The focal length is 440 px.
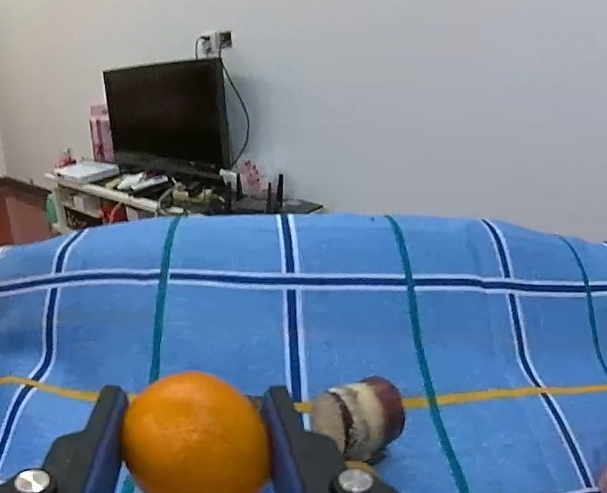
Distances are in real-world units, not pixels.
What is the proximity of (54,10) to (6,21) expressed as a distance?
3.244 feet

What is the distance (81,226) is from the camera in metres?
2.08

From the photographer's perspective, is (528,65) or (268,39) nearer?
(528,65)

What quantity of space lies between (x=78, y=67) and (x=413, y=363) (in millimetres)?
2712

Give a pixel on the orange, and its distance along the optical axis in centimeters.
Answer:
[197, 456], 8.6 centimeters

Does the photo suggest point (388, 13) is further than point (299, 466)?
Yes

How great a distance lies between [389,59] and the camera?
1.30m

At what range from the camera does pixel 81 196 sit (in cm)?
198.8

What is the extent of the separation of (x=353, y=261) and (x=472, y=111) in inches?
44.35

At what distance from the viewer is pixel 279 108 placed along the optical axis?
1.60m

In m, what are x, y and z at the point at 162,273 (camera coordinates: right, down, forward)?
(-0.088, 0.016, 0.265)

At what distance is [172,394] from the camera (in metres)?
0.10

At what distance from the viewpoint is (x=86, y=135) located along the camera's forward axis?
2.42 m

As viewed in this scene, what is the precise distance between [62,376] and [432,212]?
1.32m

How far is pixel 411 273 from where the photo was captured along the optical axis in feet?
0.93

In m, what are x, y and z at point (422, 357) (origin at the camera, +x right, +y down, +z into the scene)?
(0.074, 0.064, 0.254)

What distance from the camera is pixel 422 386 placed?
23.8 cm

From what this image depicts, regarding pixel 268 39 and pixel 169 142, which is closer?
pixel 268 39
